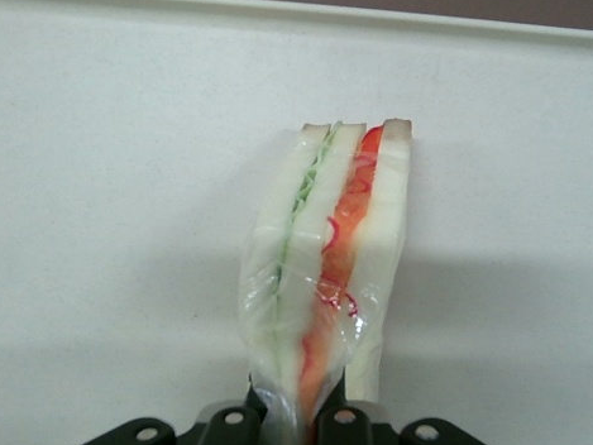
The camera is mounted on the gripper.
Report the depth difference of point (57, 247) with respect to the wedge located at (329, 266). Approximately 79 mm
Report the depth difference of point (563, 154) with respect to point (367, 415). Approximately 92 mm
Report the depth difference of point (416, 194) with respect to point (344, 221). Approximately 63 mm
